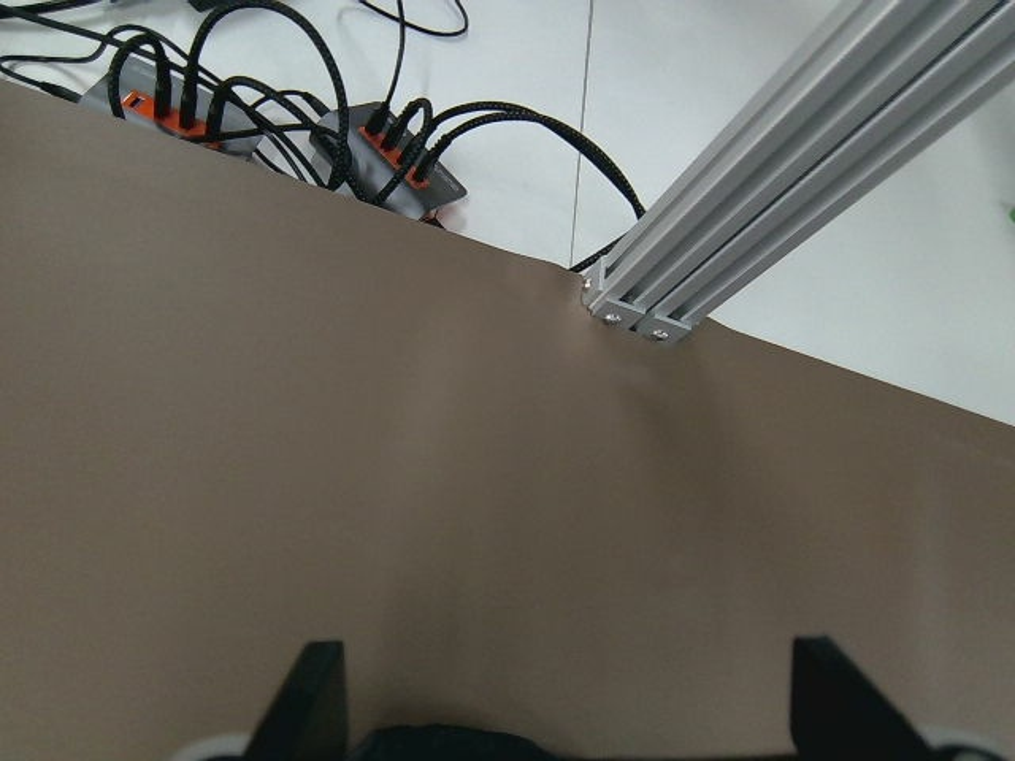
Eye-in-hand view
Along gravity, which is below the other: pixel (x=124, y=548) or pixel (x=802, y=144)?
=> pixel (x=124, y=548)
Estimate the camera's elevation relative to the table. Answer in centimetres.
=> 33 centimetres
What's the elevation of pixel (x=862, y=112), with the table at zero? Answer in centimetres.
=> 19 centimetres
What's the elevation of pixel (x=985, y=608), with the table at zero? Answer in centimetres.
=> 0 centimetres
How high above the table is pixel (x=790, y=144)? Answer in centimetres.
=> 16 centimetres
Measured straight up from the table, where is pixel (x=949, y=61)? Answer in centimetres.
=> 22 centimetres
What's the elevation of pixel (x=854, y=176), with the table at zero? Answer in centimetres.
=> 16 centimetres
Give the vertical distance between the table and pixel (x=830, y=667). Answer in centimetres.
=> 23 centimetres
